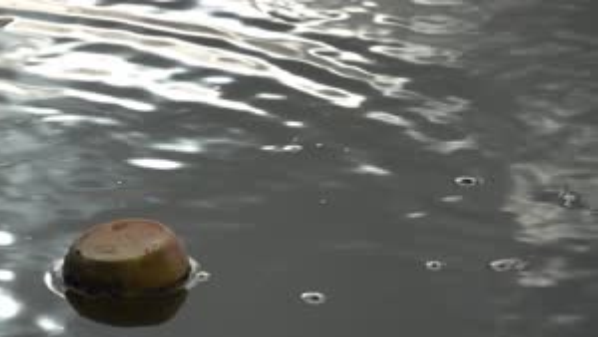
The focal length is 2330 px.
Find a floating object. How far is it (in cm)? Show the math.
Pixel: (126, 274)
Edges: (48, 276), (206, 274)
Span in the image = √((206 − 48)² + (276 − 274)²) = 158 px
Real span ≈ 9.0 cm
Depth = focal length × real span ÷ span in the image = 2330 × 9.0 ÷ 158 = 132.7 cm
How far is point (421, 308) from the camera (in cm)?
132.0
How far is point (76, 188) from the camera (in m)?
1.44
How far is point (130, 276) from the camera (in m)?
1.33
